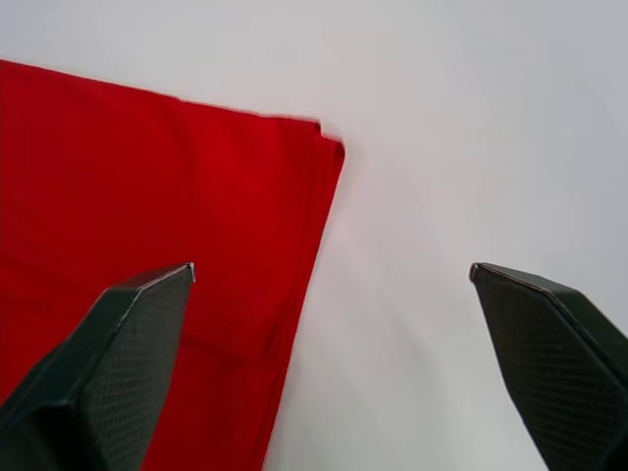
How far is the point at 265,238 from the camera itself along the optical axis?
18.0 cm

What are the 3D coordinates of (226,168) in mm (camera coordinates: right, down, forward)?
(-45, -32, 194)

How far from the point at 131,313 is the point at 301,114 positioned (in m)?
0.153

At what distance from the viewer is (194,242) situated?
0.599 feet

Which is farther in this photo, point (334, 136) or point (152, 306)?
point (334, 136)

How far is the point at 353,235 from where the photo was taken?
17.6 cm

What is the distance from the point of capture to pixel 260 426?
15.4 centimetres

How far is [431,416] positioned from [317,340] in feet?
0.173

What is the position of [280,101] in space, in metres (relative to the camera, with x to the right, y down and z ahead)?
(-0.018, -0.069, 0.201)

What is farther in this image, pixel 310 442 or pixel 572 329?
pixel 310 442

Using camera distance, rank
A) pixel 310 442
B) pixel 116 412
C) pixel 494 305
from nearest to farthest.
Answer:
pixel 116 412 < pixel 494 305 < pixel 310 442

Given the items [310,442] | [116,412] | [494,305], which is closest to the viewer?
[116,412]

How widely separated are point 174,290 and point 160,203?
0.116m

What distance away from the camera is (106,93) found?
0.216 metres

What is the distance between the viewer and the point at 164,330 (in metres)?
0.081

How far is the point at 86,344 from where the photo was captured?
0.193 ft

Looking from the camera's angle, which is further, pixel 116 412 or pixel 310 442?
pixel 310 442

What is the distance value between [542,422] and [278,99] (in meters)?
0.179

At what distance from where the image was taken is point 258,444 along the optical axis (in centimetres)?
15.2

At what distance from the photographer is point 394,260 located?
0.558 ft

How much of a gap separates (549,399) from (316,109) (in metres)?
0.164

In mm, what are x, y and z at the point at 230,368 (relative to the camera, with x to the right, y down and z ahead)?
(-36, 58, 162)

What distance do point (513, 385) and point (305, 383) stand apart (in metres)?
0.095
